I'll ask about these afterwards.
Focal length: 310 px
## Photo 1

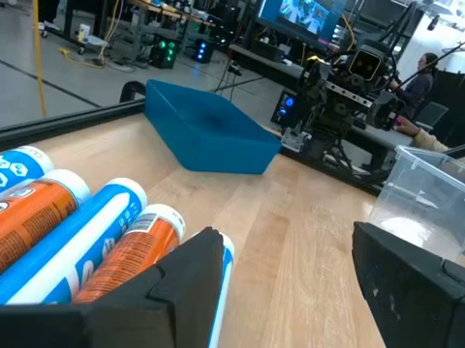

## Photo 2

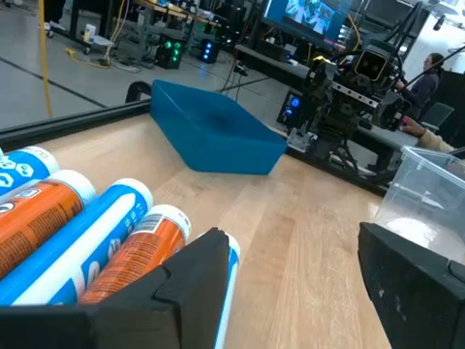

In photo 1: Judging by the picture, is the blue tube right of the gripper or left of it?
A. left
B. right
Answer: A
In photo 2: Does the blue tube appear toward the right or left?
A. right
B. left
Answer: B
